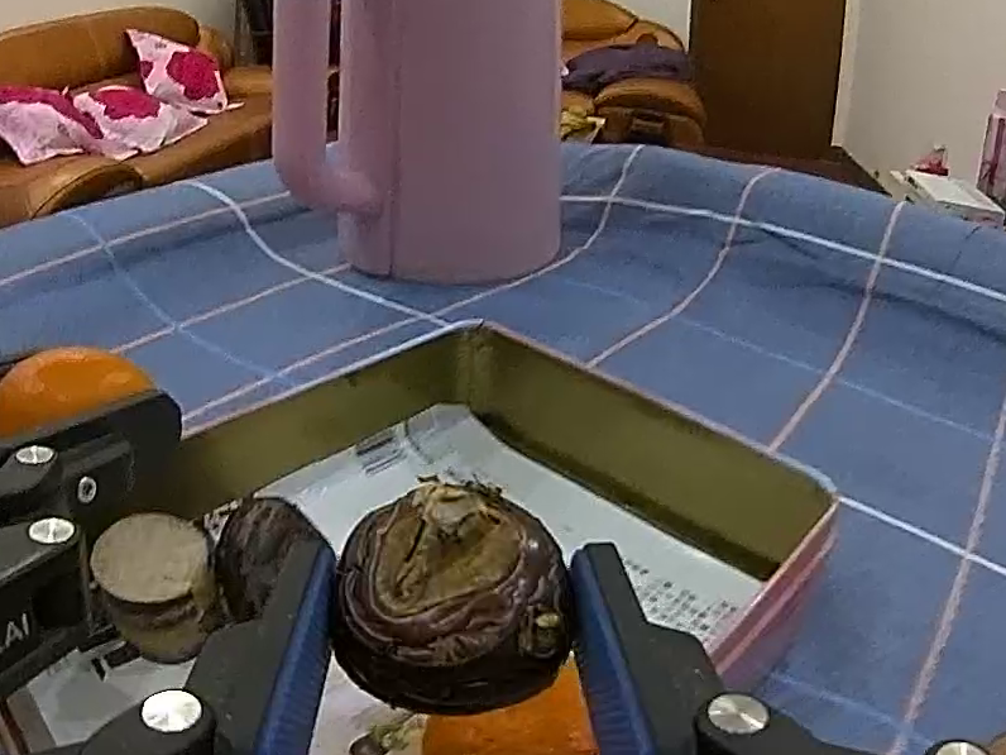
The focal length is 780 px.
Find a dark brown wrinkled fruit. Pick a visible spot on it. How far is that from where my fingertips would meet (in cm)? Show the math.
Where the fingertips would meet: at (453, 577), depth ~ 12.9 cm
Dark brown wrinkled fruit: at (454, 591), depth ~ 10.7 cm
Forward = object depth - fingertip depth = 10.7 - 12.9 = -2.2 cm
Right of the fingertips ~ 0.0 cm
Down from the fingertips ~ -0.4 cm
Total distance = sqrt(forward**2 + right**2 + down**2) = sqrt((-2.2)**2 + 0.0**2 + (-0.4)**2) = 2.2 cm
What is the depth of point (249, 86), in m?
3.290
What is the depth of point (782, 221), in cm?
41.2
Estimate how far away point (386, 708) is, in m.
0.187
